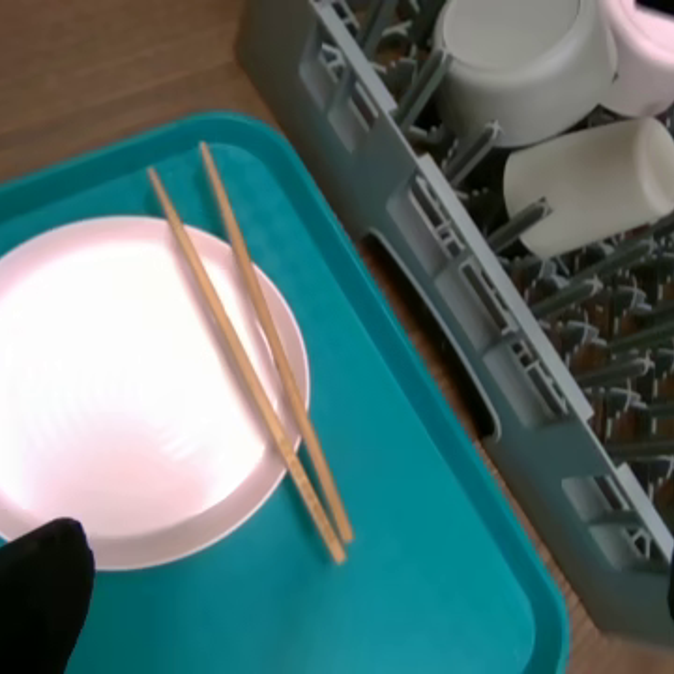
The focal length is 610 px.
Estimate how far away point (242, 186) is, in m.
0.385
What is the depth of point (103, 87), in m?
0.376
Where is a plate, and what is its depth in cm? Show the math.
Pixel: (103, 392)
Edge pixels: (9, 251), (158, 563)
Apparent span = sqrt((158 - 9)^2 + (563 - 251)^2) = 346 px
Actual span: about 18.0 cm
Distance = focal length * actual span / apparent span = 610 * 18.0 / 346 = 31.7 cm
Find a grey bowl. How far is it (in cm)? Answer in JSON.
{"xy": [521, 55], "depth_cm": 34.4}
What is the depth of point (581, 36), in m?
0.340
